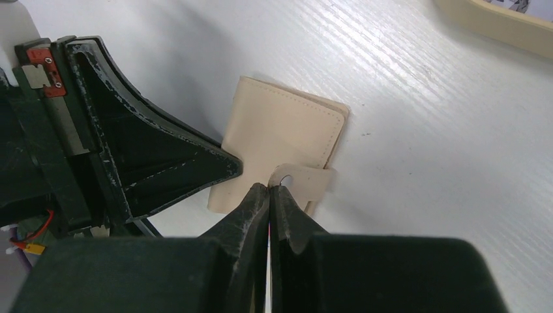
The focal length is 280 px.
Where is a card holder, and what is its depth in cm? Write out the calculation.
Pixel: (282, 138)
Endpoints: (223, 142), (334, 170)
Size in the image = √((334 − 223)² + (170 − 142)²) = 114 px
Real size ≈ 8.2 cm
Depth = focal length × real size ÷ size in the image = 280 × 8.2 ÷ 114 = 20.1 cm
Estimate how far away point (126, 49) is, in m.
0.24
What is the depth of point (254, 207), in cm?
10.5
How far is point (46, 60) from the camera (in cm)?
12.1
